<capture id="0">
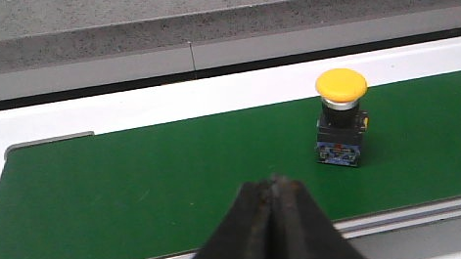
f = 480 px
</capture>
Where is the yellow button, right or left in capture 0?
right
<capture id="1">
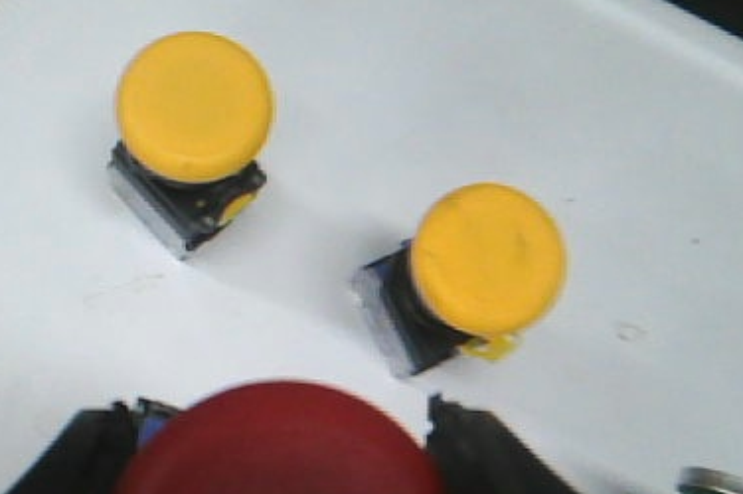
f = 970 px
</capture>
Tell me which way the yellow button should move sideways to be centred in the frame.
right
